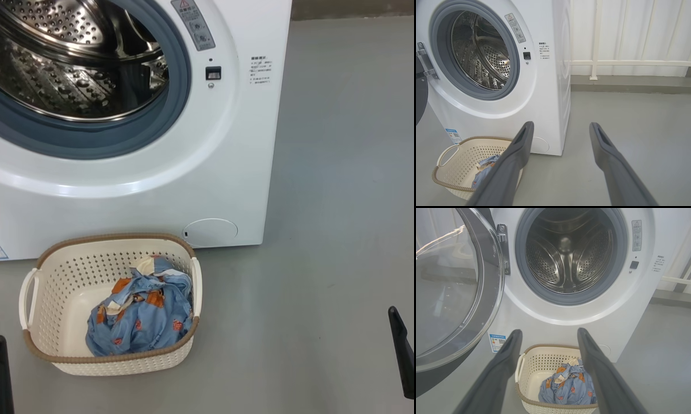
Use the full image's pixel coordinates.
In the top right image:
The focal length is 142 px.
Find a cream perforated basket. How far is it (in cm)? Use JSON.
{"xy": [457, 165], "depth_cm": 54.8}
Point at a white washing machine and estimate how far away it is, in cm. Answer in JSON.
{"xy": [545, 100], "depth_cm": 47.9}
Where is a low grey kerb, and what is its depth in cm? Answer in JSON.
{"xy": [646, 84], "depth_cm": 108.6}
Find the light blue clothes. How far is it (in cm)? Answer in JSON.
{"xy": [484, 169], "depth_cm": 49.2}
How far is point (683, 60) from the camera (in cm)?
105.6
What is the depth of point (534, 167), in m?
0.60
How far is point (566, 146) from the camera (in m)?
0.69
